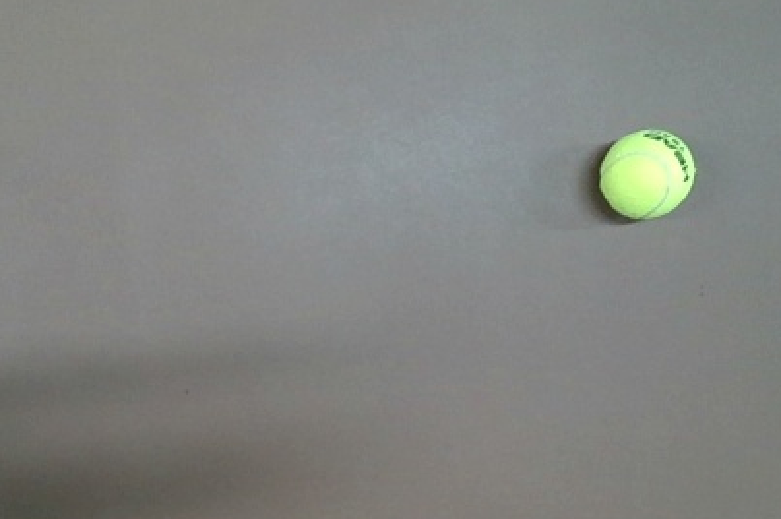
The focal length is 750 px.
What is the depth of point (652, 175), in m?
0.55
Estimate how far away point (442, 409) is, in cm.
63.5
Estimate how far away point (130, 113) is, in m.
0.60
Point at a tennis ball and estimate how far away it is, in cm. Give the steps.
Position in the image: (650, 165)
Edge pixels: (647, 130), (647, 217)
Size in the image = 217 - 130 = 87 px
True size ≈ 6.4 cm
Depth = focal length × true size / size in the image = 750 × 6.4 / 87 = 55.2 cm
